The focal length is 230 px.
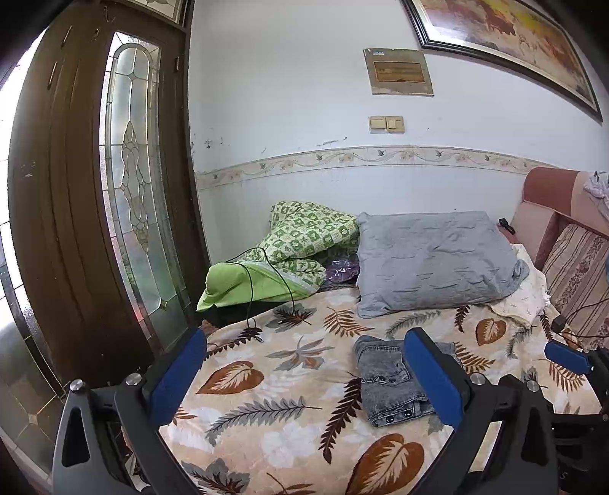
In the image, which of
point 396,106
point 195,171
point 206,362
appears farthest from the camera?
point 195,171

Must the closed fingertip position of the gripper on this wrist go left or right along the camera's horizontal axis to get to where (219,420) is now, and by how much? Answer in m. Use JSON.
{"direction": "left", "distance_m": 0.171}

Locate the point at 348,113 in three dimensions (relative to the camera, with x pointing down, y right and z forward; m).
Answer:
(-0.721, 0.218, 0.954)

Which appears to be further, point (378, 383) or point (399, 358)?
point (399, 358)

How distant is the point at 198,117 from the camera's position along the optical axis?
1090mm

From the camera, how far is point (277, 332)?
688 mm

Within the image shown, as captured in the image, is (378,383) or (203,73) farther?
(203,73)

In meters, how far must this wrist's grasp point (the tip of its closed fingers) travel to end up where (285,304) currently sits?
0.65

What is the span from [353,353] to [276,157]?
0.98 metres

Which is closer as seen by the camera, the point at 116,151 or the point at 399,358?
the point at 399,358

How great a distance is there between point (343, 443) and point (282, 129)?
1247 millimetres

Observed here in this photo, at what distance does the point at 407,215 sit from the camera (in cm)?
83.1

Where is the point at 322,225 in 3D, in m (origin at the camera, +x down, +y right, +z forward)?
(-0.143, 0.073, 0.892)

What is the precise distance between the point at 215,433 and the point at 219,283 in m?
0.48

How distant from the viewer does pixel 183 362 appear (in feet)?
0.28

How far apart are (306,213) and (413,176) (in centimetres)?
55.5

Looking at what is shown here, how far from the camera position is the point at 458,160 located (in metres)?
0.90

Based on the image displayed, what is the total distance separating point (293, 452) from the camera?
0.31m

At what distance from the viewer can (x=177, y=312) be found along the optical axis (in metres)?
1.04

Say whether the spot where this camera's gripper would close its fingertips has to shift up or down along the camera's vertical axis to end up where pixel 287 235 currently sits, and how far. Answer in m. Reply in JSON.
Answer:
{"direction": "up", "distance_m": 0.131}

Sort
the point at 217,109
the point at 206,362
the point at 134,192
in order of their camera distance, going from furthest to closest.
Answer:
the point at 217,109 > the point at 134,192 > the point at 206,362

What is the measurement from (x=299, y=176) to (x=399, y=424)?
1089 mm

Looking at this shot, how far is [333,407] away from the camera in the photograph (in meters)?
0.41

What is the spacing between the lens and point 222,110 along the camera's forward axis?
1.06 m

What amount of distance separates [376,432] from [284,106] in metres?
1.32

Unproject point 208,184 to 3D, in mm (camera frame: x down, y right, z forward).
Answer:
(-455, -550, 1227)

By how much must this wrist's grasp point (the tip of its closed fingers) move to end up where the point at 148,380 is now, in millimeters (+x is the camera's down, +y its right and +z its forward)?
(9, -57, -67)
